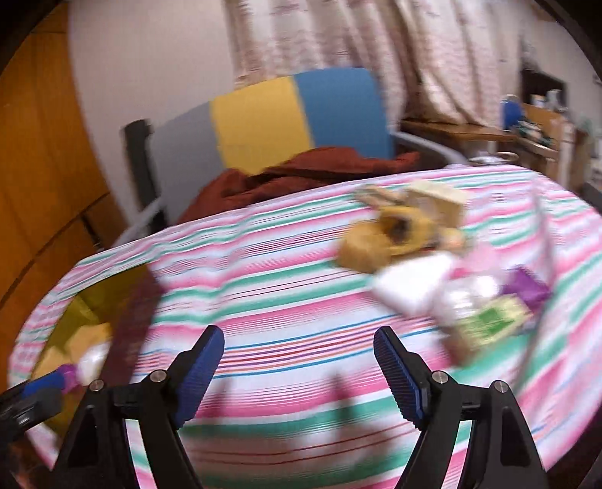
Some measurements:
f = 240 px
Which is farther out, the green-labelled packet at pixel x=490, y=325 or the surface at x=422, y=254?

The surface at x=422, y=254 is deeper.

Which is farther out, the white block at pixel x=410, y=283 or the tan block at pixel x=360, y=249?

The tan block is deeper.

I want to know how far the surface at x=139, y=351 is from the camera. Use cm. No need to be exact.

Approximately 21 centimeters.

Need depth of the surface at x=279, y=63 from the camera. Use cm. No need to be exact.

That's 93 centimeters.

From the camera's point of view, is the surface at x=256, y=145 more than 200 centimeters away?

no

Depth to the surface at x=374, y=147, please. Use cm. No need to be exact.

Its depth is about 97 centimeters.

